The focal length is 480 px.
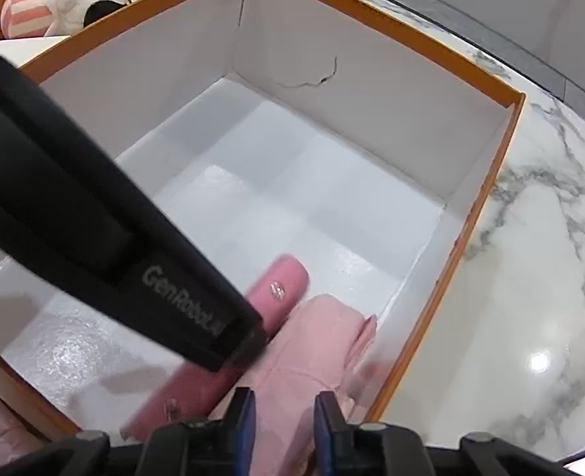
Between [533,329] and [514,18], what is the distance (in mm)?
1594

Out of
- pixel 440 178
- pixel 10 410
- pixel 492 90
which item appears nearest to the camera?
pixel 10 410

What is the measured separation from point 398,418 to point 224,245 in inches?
5.87

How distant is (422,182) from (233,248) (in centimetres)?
15.5

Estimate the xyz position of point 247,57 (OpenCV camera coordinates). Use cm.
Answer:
(-3.5, -14.4, 36.9)

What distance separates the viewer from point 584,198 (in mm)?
426

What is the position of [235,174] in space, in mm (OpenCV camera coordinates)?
(-39, -44, 335)

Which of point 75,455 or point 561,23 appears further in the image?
point 561,23

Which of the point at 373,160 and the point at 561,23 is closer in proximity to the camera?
the point at 373,160

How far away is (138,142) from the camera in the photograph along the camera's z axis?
33.1 cm

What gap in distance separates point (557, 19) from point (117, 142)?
5.513 feet

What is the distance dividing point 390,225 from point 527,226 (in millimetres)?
137

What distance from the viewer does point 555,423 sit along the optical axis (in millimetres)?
281

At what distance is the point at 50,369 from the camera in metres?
0.238

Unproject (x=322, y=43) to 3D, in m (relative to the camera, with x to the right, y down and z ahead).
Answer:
(0.021, -0.139, 0.328)

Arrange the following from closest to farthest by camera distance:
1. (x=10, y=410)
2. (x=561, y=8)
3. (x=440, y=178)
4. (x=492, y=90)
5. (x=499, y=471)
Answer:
(x=499, y=471) → (x=10, y=410) → (x=492, y=90) → (x=440, y=178) → (x=561, y=8)

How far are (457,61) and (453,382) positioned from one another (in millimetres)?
204

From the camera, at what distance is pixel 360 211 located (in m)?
0.340

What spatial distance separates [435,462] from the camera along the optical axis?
7.9 cm

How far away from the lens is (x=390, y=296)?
0.308 m

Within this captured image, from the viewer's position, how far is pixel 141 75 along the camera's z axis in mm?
291

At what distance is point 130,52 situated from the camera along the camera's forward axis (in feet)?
0.875

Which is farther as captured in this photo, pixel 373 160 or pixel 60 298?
pixel 373 160
